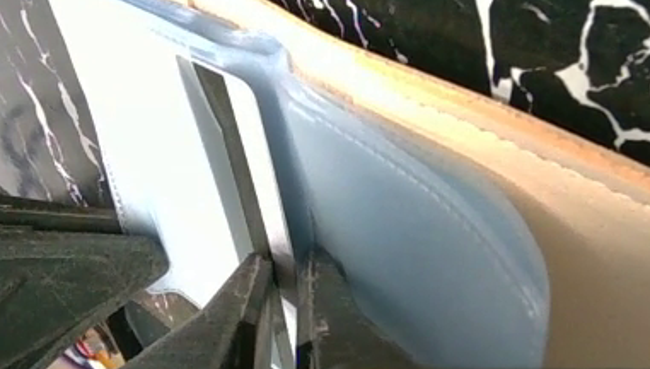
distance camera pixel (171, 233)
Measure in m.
0.182
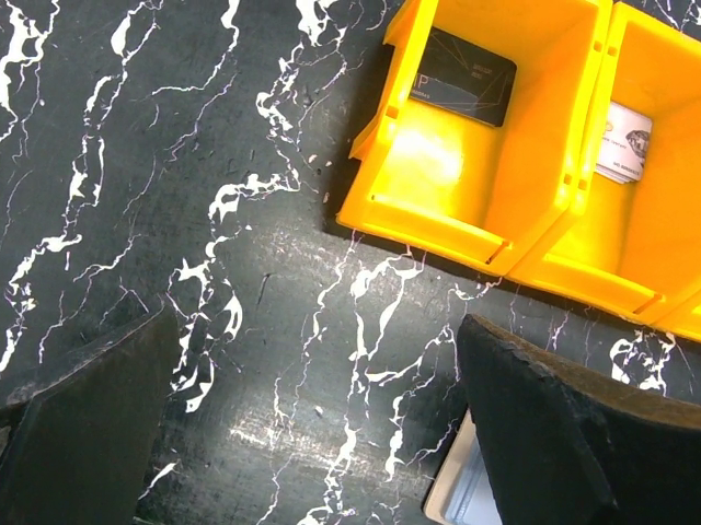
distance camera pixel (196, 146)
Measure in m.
0.304
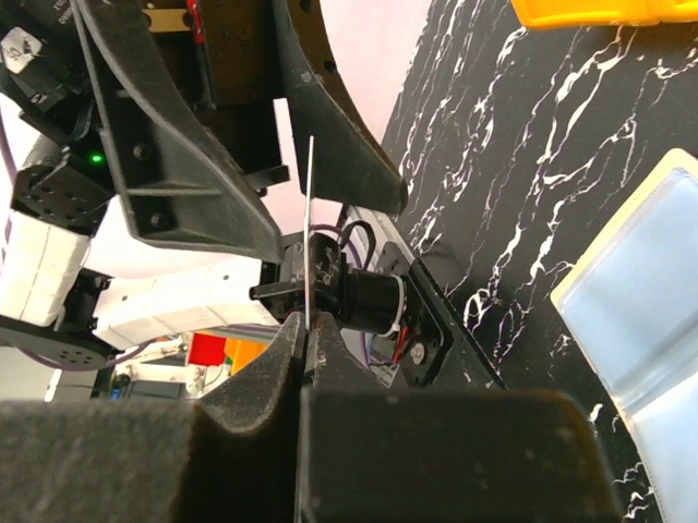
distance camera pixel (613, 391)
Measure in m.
0.230
